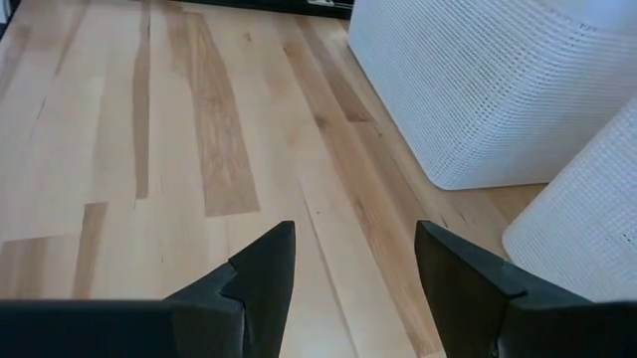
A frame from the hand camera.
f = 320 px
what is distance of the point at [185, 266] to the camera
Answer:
243 millimetres
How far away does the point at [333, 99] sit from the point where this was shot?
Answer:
431 millimetres
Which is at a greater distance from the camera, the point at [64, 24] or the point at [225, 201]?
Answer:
the point at [64, 24]
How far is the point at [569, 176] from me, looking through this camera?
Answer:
251 millimetres
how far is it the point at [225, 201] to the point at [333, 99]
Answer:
217 millimetres
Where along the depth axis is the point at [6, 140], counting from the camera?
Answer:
278 millimetres
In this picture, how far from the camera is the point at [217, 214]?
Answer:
279 millimetres
